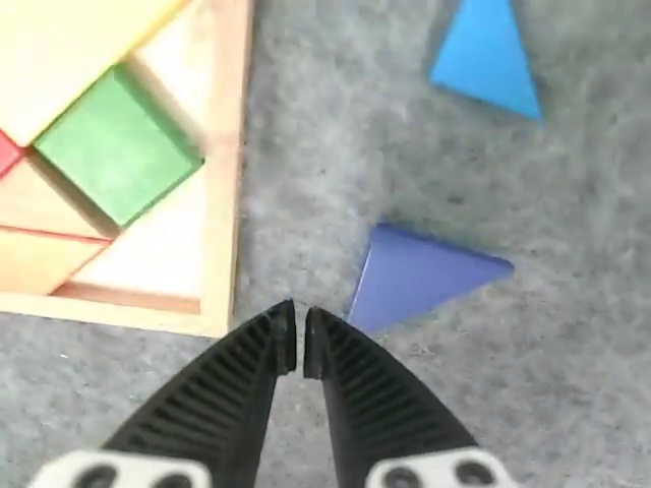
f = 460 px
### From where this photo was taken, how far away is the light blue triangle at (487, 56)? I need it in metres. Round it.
~0.12 m.

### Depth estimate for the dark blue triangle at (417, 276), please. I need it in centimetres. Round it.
~16 cm.

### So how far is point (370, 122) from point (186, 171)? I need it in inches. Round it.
~2 in.

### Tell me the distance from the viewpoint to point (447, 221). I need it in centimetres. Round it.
~15 cm.

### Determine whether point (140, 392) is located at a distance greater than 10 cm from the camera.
Yes.

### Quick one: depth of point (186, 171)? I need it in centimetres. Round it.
~14 cm.

